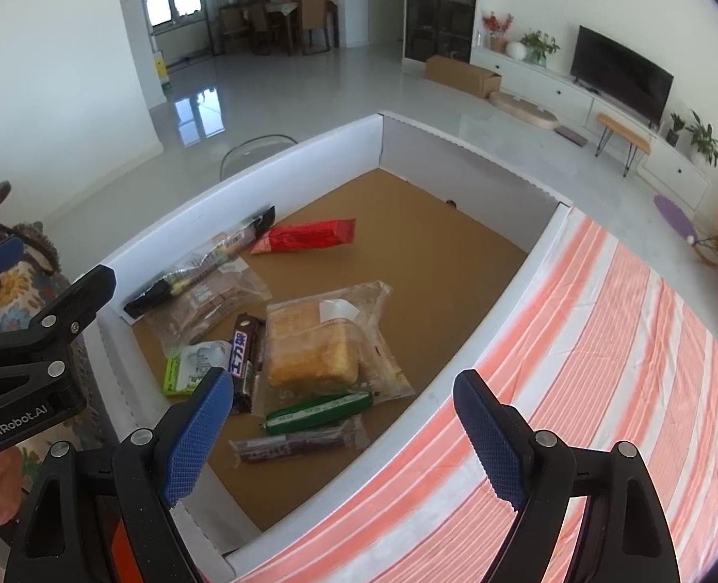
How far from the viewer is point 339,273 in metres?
0.370

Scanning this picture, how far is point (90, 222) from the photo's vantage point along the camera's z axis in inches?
47.76

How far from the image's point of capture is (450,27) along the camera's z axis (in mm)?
2106

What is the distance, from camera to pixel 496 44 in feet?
6.536

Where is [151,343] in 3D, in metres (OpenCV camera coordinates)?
(-0.235, 0.061, 0.304)

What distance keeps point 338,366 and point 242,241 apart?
21.9 cm

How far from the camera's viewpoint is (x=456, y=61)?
6.822ft

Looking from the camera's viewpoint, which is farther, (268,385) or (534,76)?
(534,76)

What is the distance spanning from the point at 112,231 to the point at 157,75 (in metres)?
1.935

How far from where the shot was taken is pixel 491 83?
203.7cm

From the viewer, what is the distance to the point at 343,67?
2630 mm

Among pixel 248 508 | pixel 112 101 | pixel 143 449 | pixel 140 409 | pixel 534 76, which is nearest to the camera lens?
pixel 143 449

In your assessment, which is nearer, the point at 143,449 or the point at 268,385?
the point at 143,449

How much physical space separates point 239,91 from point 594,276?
2.908m

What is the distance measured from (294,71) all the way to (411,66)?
46.76 inches

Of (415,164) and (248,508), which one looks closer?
(248,508)

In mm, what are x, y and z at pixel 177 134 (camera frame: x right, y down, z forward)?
(-1260, -1105, 1759)

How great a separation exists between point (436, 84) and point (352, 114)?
1.063 m

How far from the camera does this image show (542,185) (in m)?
0.337

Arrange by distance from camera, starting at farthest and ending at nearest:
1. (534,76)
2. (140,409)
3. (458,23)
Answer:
(458,23), (534,76), (140,409)

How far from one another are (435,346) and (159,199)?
5.030ft

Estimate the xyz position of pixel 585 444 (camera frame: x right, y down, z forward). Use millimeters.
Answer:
(230, 153, 231)

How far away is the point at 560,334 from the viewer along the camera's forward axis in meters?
0.307
